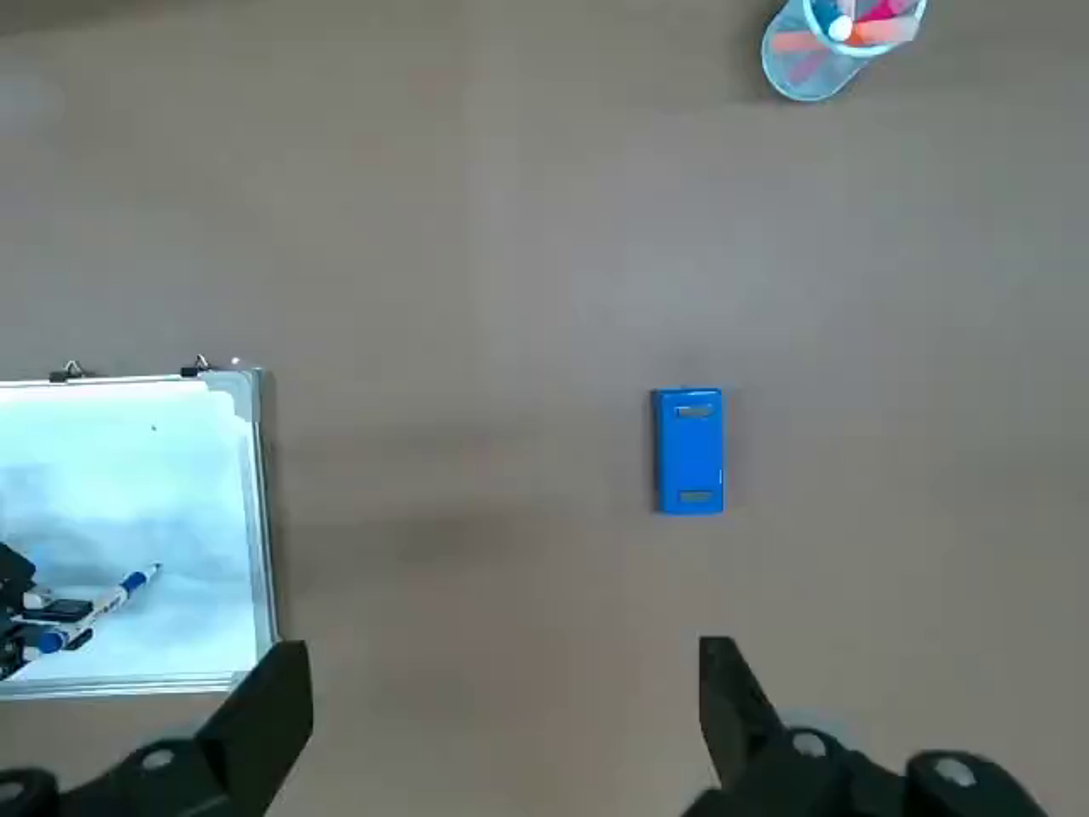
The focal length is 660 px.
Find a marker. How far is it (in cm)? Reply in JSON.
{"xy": [58, 637], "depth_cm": 48.3}
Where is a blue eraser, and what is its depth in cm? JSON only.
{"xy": [689, 416], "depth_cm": 55.4}
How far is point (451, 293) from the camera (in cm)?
57.6
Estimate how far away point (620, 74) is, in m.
0.56
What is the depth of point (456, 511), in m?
0.60
